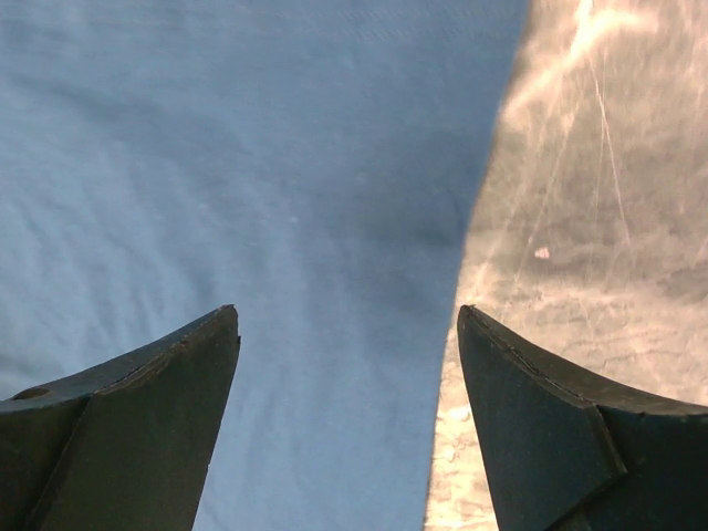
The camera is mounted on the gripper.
Seen from the camera, pixel (266, 106) lies at a depth of one hundred seventy-two millimetres.
The distance of pixel (410, 177) from pixel (124, 482) is about one hundred twenty-nine millimetres.
Pixel (367, 240) has a depth from the camera of one hundred eighty millimetres.
